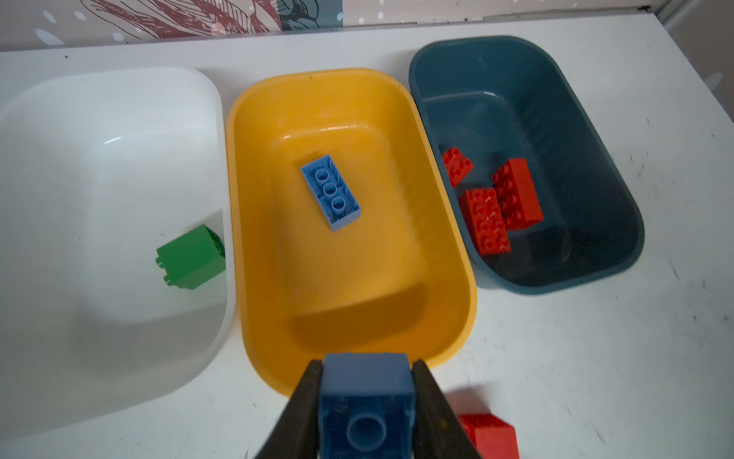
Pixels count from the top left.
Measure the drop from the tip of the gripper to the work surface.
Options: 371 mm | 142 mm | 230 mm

142 mm

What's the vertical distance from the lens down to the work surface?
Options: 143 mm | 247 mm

247 mm

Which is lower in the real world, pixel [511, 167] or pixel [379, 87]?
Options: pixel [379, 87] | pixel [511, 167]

pixel [511, 167]

